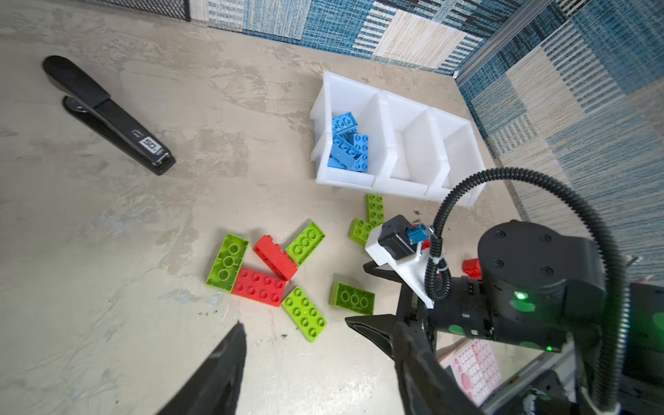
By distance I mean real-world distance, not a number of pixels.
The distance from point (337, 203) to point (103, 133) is 34.6cm.
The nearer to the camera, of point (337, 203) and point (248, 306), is point (248, 306).
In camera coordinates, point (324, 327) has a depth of 33.2cm.
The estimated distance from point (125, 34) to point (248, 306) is 45.0cm.
